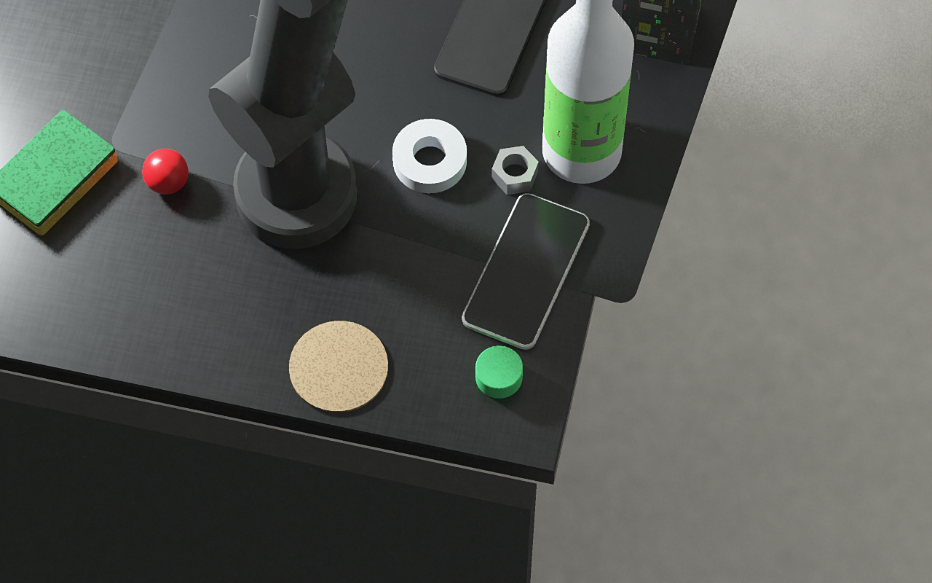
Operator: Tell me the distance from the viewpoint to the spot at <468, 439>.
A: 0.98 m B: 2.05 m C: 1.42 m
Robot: B
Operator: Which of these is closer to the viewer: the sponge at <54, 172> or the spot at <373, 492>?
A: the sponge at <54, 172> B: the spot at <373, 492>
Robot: B
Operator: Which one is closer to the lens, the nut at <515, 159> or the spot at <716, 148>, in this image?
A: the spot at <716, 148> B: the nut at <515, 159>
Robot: B
